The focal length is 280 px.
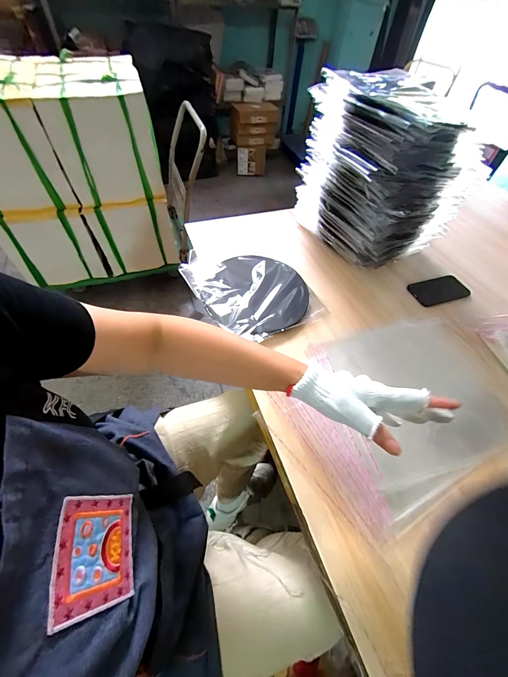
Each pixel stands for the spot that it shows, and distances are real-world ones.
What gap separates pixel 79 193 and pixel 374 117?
122.4 cm

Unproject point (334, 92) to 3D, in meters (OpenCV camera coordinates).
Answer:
(0.168, -0.512, 0.586)

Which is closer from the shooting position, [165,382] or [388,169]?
[388,169]

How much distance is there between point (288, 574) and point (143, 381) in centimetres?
113.1

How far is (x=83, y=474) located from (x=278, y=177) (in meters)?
2.786

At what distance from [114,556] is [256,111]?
2788mm

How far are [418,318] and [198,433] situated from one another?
21.75 inches

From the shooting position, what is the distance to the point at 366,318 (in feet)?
2.086

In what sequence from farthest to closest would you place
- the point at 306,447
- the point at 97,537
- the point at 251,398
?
the point at 251,398 > the point at 306,447 > the point at 97,537

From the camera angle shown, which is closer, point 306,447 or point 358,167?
point 306,447

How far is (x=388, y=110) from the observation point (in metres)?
0.487

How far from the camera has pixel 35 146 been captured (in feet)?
3.413

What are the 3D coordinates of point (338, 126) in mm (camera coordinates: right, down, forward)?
(189, -471, 627)

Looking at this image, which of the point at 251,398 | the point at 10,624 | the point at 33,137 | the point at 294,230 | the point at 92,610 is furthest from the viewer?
the point at 33,137

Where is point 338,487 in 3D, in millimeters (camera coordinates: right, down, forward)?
(133, 234, 444)

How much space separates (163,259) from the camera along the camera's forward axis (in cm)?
157.3

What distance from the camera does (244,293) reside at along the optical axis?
0.647 m

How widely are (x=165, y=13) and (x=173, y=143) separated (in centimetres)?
90.0

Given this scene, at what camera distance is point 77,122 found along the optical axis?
3.568 ft

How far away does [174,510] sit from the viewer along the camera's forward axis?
1.412 feet

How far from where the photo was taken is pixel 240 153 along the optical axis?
2396 mm

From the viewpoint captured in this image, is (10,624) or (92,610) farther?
(92,610)

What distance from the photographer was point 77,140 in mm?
1103
